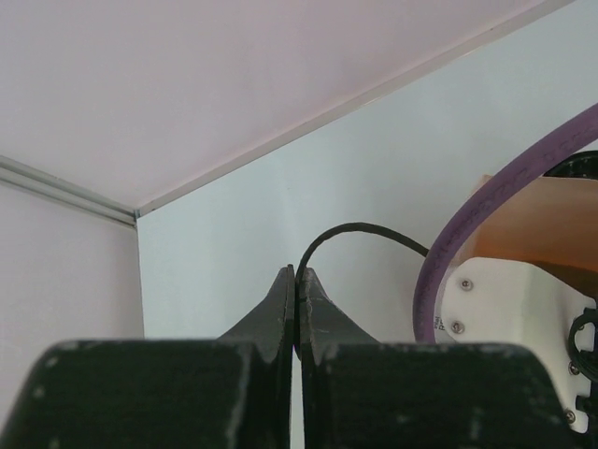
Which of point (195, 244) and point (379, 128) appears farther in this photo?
point (195, 244)

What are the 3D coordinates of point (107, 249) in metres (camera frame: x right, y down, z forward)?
(-0.364, 0.041, 0.679)

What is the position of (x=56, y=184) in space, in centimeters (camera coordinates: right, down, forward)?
(-41.3, -7.2, 60.7)

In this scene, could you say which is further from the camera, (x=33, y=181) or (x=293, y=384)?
(x=33, y=181)

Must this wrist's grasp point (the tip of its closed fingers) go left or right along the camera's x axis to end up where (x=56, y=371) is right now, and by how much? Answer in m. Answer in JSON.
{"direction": "left", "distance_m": 0.020}

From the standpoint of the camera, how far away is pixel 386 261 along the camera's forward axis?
49.5cm

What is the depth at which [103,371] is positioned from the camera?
0.105 feet

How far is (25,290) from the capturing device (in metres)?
0.525

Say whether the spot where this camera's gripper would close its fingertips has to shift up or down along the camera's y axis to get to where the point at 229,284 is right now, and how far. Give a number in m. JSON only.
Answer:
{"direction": "down", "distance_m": 0.074}

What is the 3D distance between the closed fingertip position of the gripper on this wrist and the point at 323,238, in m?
0.394

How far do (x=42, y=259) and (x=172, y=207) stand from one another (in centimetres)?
22.1

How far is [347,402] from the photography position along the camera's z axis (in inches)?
1.23

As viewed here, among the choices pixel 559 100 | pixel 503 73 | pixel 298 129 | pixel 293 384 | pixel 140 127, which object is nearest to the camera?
pixel 293 384

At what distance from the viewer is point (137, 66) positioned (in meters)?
0.462

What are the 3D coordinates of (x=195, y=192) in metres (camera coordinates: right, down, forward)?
(-0.197, -0.065, 0.673)

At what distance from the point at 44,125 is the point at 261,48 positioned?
0.324m

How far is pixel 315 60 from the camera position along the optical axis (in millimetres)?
515

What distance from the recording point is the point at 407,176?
1.691ft

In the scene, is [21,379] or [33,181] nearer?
[21,379]

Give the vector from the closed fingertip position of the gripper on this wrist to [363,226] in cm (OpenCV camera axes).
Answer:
(8.9, -1.9, 37.3)

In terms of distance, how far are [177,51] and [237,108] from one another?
127mm

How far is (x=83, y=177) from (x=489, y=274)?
65.8cm

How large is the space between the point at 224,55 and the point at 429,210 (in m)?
0.341

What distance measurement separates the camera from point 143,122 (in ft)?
1.784

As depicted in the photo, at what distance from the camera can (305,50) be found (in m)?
0.497

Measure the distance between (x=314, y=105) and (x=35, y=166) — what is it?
0.454 meters

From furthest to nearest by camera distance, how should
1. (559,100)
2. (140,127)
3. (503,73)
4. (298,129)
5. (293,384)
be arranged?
(298,129) > (140,127) > (503,73) > (559,100) > (293,384)
